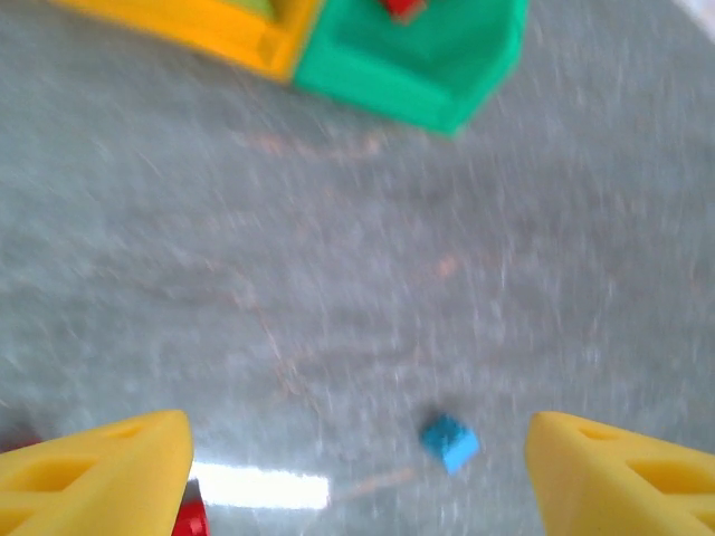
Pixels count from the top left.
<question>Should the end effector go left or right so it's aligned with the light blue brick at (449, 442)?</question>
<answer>right</answer>
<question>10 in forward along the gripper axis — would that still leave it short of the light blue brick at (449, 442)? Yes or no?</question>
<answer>no</answer>
